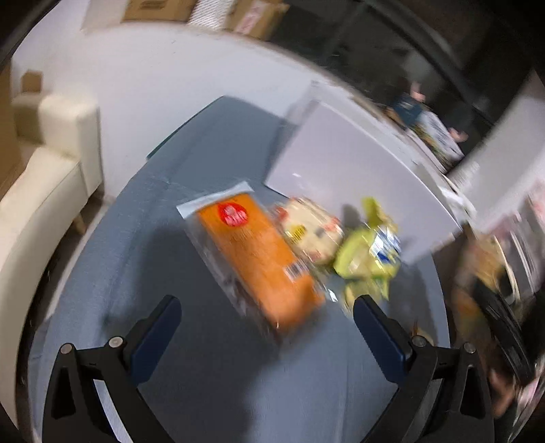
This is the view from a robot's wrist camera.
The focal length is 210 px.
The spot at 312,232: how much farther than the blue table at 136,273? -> 3.0 inches
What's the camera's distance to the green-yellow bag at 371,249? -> 7.3 inches
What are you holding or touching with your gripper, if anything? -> Nothing
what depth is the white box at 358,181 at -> 8.2 inches
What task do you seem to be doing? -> I seem to be reaching down to pick up one of the packaged items on the dark surface.
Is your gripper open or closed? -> My gripper is open, with its two fingers spread apart.
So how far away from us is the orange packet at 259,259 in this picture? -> 6.4 inches
